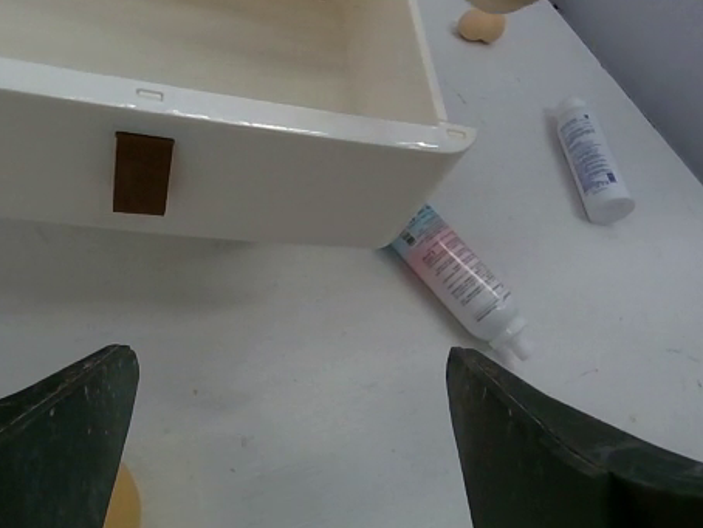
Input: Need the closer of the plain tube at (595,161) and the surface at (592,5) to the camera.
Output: The plain tube at (595,161).
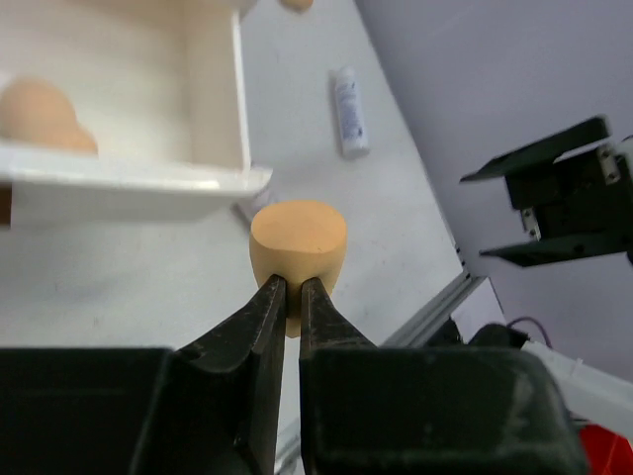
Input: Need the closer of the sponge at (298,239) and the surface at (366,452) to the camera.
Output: The surface at (366,452).
